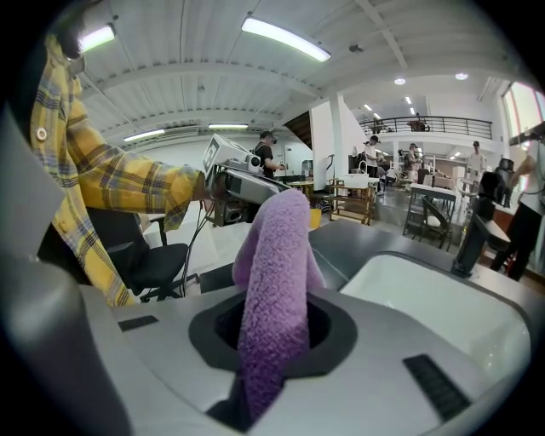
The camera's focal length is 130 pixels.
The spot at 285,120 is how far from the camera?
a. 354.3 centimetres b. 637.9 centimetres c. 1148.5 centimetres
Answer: a. 354.3 centimetres
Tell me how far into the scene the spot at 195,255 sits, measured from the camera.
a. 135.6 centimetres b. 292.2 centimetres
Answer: a. 135.6 centimetres
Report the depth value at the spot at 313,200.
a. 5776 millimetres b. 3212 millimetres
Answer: b. 3212 millimetres
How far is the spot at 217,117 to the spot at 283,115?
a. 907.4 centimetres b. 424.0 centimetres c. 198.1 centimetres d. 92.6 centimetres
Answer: c. 198.1 centimetres
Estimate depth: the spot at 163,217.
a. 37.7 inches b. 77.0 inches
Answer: a. 37.7 inches
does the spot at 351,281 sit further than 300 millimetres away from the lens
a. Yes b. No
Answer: b. No
